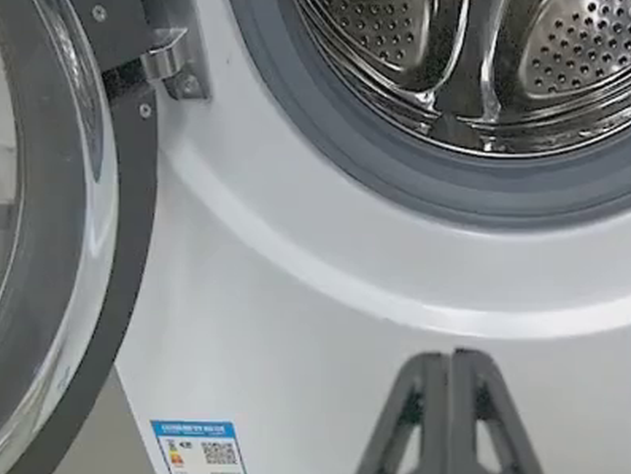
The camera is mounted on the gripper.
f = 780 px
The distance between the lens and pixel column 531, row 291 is 0.530 meters.
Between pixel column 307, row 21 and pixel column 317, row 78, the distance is 0.034 meters.
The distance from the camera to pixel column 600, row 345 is 0.522 meters.
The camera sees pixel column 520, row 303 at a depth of 0.534 meters.
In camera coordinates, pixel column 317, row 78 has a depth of 0.508 meters.
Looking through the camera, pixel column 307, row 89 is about 0.505 meters away.
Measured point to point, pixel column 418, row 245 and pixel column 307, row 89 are 0.122 meters apart.
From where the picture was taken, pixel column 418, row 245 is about 0.535 meters away.
